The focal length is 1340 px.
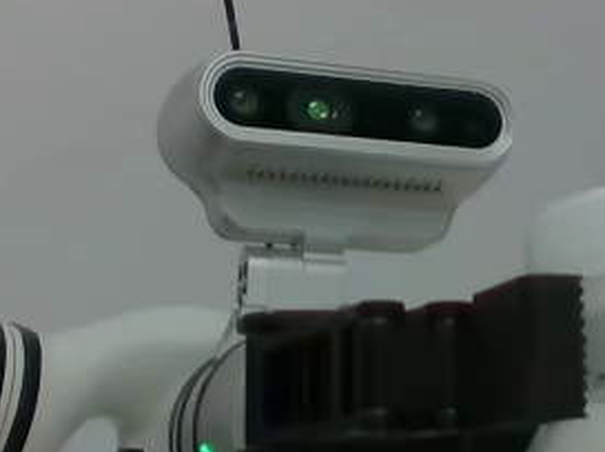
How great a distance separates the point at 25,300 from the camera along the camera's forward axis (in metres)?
0.715

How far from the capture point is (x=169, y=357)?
1.236ft

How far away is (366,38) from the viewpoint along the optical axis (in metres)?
0.728

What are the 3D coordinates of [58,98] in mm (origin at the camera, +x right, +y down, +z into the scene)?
(-127, -66, 714)

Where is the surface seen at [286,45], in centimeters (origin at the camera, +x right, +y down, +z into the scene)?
(-0.8, -9.6, 72.5)

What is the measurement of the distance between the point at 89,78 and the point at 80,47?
1.6 centimetres

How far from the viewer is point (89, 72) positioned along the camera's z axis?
715mm

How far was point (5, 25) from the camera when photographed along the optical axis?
71.0 centimetres

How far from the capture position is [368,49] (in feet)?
2.391

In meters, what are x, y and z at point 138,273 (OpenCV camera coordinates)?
(-0.088, 0.026, 0.721)

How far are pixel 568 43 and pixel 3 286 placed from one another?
33.1 cm

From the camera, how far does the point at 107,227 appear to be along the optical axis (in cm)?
71.9

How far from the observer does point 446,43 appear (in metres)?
0.732

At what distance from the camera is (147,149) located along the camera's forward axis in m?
0.721

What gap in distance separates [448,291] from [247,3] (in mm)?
190
